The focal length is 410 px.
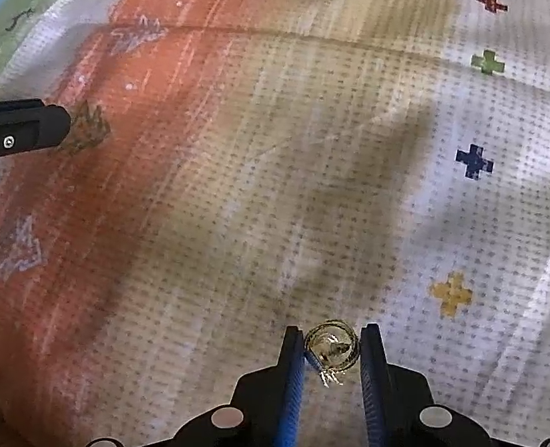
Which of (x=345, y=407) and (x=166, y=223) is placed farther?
(x=166, y=223)

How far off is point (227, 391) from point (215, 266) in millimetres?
46

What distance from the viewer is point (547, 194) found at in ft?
0.465

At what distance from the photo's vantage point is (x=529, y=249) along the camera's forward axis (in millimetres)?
134

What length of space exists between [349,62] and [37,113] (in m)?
0.144

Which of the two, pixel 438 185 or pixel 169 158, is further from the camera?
pixel 169 158

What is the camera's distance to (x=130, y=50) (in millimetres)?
213

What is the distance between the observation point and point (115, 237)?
0.166m

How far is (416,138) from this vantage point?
16.0 centimetres

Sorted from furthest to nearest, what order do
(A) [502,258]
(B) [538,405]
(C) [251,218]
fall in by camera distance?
1. (C) [251,218]
2. (A) [502,258]
3. (B) [538,405]

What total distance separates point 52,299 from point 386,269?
13.9 centimetres

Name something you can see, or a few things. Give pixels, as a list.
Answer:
- gold coiled-wire ring (332, 340)

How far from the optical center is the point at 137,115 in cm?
19.2

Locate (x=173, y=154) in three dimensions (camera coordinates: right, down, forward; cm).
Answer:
(-4.5, -3.1, 17.8)

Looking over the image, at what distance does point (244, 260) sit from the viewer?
0.503 feet

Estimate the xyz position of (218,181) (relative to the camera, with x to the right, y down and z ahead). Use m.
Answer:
(-0.023, -0.017, 0.168)

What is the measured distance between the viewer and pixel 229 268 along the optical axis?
0.153 meters

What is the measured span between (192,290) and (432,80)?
137 millimetres
